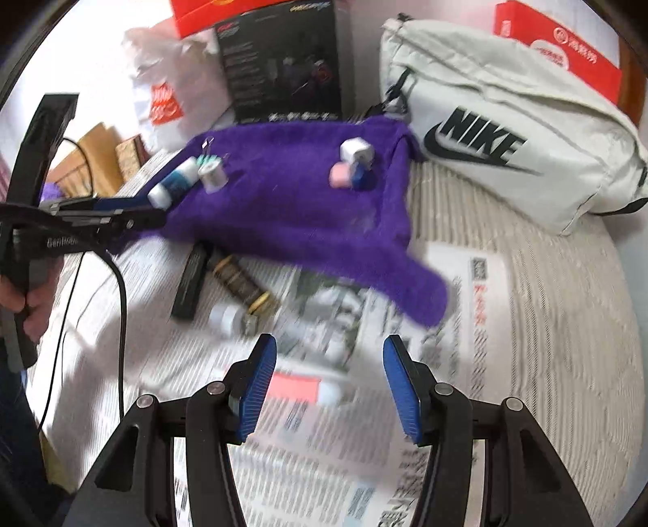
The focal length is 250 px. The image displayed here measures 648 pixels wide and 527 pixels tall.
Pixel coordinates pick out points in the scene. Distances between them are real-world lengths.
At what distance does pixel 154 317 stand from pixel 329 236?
174 millimetres

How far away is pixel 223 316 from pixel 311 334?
6.2cm

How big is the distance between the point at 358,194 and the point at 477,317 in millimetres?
162

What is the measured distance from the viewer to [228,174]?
12.10 inches

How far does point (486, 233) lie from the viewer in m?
0.209

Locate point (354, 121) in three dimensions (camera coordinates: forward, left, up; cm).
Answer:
(39.0, -5.2, 25.2)

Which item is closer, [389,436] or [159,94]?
[389,436]

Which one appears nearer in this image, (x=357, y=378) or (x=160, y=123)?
(x=357, y=378)

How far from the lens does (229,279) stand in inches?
7.62

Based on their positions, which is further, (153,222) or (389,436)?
(153,222)

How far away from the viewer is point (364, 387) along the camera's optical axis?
0.142 metres

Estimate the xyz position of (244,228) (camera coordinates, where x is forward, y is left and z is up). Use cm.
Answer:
(18.7, 6.2, 2.8)

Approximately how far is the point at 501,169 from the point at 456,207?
7.0 cm

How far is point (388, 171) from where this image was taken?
0.790 ft

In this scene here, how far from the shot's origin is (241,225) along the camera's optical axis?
0.618ft

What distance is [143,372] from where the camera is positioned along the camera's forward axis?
154mm

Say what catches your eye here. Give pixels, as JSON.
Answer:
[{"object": "thin black cable", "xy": [121, 308]}]

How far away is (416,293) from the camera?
15.5cm
